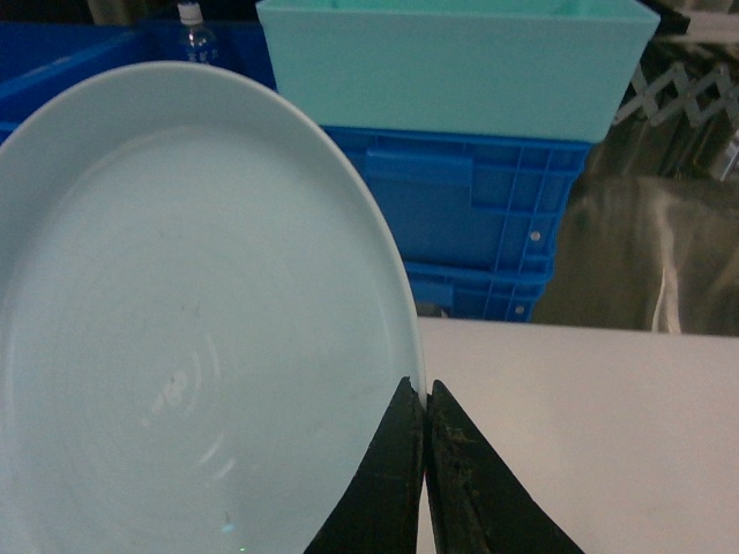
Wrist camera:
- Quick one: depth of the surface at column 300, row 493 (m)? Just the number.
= 0.118
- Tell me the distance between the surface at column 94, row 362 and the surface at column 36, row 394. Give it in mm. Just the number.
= 25
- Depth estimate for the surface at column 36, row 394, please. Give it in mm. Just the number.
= 152
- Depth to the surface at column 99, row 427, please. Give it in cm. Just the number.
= 14.5
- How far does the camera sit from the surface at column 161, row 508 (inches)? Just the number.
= 5.3
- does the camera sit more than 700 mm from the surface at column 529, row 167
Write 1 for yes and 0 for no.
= 0
